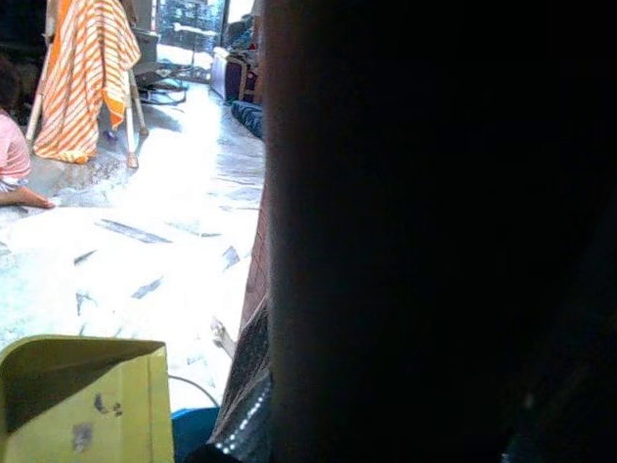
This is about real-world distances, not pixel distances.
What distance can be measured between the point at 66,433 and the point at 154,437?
116 mm

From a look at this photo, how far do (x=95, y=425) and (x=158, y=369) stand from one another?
0.110 m

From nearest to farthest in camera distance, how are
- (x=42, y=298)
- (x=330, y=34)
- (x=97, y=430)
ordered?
(x=330, y=34)
(x=97, y=430)
(x=42, y=298)

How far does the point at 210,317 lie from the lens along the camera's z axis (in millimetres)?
1244

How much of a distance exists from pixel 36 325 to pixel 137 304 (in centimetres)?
26.0

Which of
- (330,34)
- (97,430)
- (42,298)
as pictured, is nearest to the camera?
(330,34)

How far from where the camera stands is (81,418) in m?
0.571

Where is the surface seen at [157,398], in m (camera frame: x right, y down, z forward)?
(-0.233, 0.259, 0.620)

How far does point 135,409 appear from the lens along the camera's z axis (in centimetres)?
60.2

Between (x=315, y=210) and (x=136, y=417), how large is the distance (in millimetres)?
658

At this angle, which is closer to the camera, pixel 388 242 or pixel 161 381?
pixel 388 242

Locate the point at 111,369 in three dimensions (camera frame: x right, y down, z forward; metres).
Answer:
(-0.303, 0.213, 0.617)

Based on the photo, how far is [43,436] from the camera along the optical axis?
1.789ft

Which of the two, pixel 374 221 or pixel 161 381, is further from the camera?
pixel 161 381

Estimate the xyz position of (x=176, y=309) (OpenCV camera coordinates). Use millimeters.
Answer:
(-416, 245, 1255)

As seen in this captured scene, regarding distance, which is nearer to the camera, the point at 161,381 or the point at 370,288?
the point at 370,288

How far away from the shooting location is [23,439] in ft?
1.758

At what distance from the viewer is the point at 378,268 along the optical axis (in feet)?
0.202

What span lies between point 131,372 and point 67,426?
0.102 m

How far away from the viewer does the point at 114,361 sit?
623 mm

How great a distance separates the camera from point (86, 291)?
49.20 inches

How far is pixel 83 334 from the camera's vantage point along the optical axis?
1106mm

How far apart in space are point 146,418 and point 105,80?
75.03 inches
